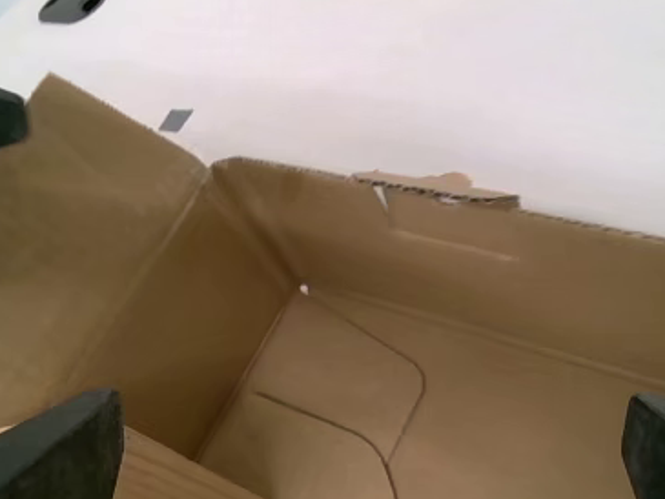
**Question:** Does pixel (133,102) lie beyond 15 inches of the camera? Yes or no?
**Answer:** yes

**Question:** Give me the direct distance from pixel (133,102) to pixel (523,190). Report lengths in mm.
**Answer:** approx. 349 millimetres

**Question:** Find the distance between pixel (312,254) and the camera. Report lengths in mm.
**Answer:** approx. 365 millimetres

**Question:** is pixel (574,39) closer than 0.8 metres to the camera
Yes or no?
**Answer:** yes

